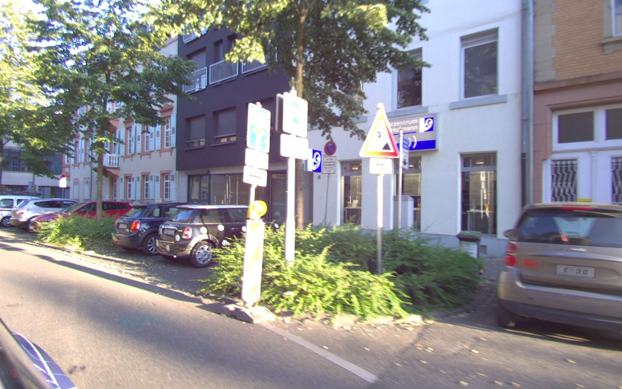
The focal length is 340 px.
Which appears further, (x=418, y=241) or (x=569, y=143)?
(x=569, y=143)

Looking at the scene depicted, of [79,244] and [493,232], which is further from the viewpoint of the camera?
[79,244]

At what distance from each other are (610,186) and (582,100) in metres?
2.12

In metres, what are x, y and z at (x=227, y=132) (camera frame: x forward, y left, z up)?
(16.60, 4.14, 3.00)

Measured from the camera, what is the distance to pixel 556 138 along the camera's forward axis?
345 inches

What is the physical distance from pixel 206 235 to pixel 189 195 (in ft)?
38.6

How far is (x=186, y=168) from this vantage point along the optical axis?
60.2 feet

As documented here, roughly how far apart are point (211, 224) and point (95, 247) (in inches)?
201

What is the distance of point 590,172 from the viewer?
27.3 ft

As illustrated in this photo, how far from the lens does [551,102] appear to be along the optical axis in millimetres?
8624

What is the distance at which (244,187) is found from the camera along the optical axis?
55.6 feet

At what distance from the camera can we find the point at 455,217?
9992 millimetres

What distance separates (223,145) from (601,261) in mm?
15168

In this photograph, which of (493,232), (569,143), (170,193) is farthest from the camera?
(170,193)

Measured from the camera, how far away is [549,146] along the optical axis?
8.66 metres

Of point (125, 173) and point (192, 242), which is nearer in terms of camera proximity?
point (192, 242)

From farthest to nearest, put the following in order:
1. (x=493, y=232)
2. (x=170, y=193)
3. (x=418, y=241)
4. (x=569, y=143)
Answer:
(x=170, y=193), (x=493, y=232), (x=569, y=143), (x=418, y=241)

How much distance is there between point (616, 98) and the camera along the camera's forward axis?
26.0 feet

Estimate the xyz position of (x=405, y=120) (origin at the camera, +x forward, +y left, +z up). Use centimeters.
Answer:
(1082, -304, 232)

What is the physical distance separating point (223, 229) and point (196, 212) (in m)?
0.72

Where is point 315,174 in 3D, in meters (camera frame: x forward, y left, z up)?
(13.10, -0.19, 0.75)

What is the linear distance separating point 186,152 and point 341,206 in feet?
33.5

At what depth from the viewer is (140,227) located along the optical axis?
8.94 m
